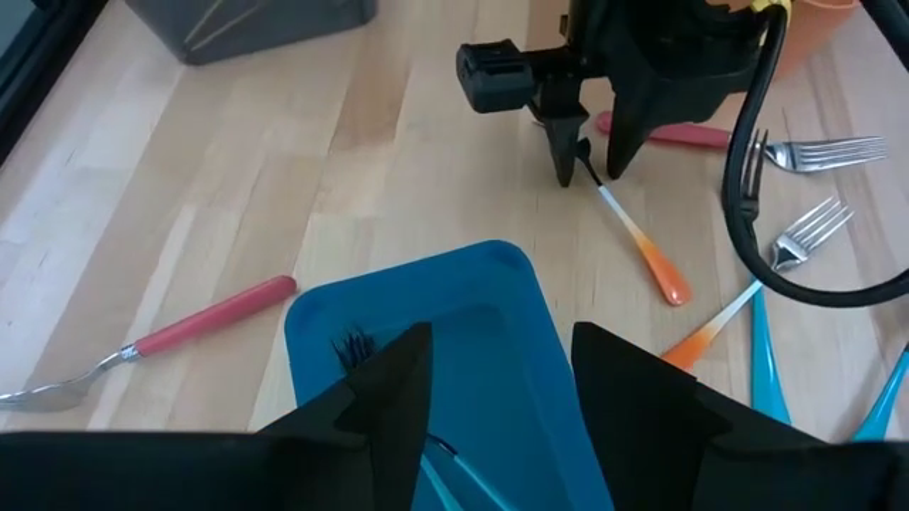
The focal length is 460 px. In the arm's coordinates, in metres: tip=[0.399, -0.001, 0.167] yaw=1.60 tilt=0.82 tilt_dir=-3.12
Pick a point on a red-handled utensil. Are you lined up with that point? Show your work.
Red-handled utensil: pixel (51, 398)
Spot straight below the gripper: (475, 431)
Error right in the picture ≈ -0.253 m
Error up in the picture ≈ 0.018 m
Picture right, in the arm's axes = (cos(yaw), sin(yaw)) = (cos(1.60), sin(1.60)) = (-0.029, 1.000)
Picture up, in the arm's axes = (-sin(yaw), cos(yaw)) = (-1.000, -0.029)
Move = error right × picture right + error up × picture up = -0.253 × (-0.029, 1.000) + 0.018 × (-1.000, -0.029) = (-0.011, -0.254) m
Goal = tip + move = (0.399, -0.001) + (-0.011, -0.254) = (0.388, -0.255) m
Length of the move = √((-0.011)² + (-0.254)²) = 0.254 m
Lined up (within 0.02 m)? 0.254 ≥ 0.02, so no
